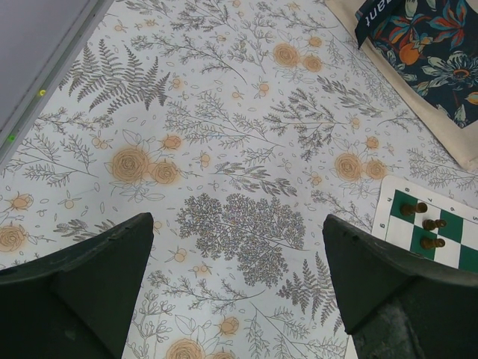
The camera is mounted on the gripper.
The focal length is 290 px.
How far does the hand need to go straight ahead to be even with the board seen at [400, 229]?
a: 0.244 metres
b: 0.502 metres
c: 0.058 metres
d: 0.119 metres
d
How far ahead, along the approach direction, is the dark brown pawn seen at [407, 209] from the gripper fingers?
a: 0.141 metres
b: 0.074 metres
a
left or right for the board seen at [400, 229]
a: right
b: left
a
how far left-right is the dark brown pawn seen at [407, 209] relative to the hand
a: 0.224 metres to the right
b: 0.224 metres to the left
a
